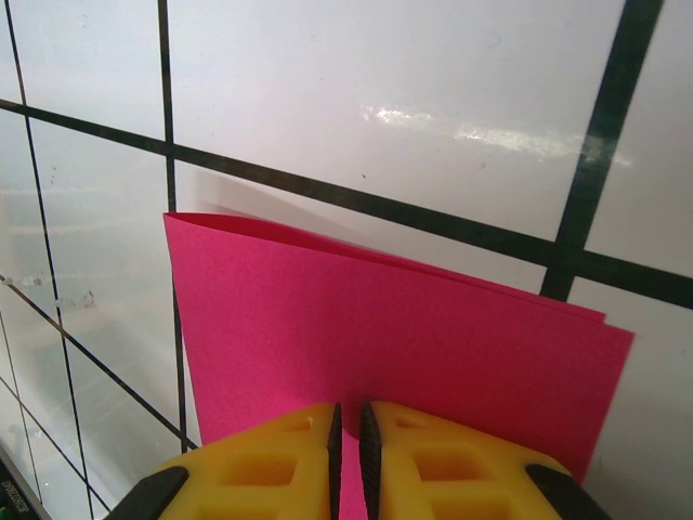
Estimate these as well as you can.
Prompt: What depth does the camera see the paper at pixel [379, 326] at (metres)? Leave out the unit.
Response: 0.084

Prompt: How far into the scene is the point at [472, 285], counting from the camera (metres)? Leave out the unit.
Response: 0.070

Prompt: Which sits in front relative to the camera, the point at [562, 267] or the point at [297, 102]?
Response: point at [562, 267]

Prompt: Please tell me the depth of the point at [305, 433] as seen from the camera. Use metres. Leave out the unit.
Response: 0.074

Prompt: Range to the point at [99, 245] (metres)? Leave out the unit.
Response: 0.156

